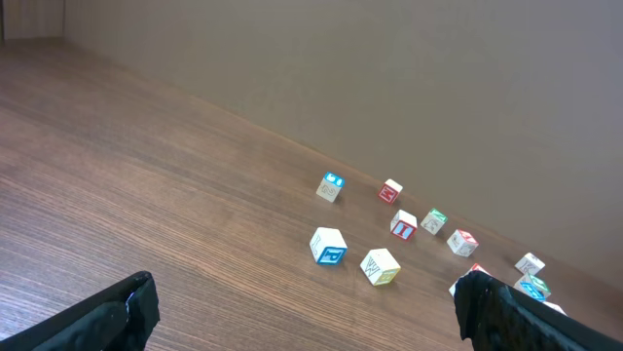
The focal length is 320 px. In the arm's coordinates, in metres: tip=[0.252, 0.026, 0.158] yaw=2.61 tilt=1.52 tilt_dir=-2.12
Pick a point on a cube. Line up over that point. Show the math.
Cube: pixel (380, 266)
Where the gripper would land: below the image
Offset right in the image ≈ 0.148 m
Offset up in the image ≈ 0.202 m
Image right, in the arm's axes = (cos(yaw), sin(yaw)) = (cos(2.61), sin(2.61)) = (-0.862, 0.507)
Image up, in the arm's axes = (-sin(yaw), cos(yaw)) = (-0.507, -0.862)
Move = offset right · image right + offset up · image up = 0.148 · (-0.862, 0.507) + 0.202 · (-0.507, -0.862) = (-0.230, -0.099) m
Goal = tip + move = (0.252, 0.026) + (-0.230, -0.099) = (0.022, -0.073) m
Distance to move = √((-0.230)² + (-0.099)²) = 0.250 m
Lined up before the move (within 0.02 m)? 0.250 ≥ 0.02, so no
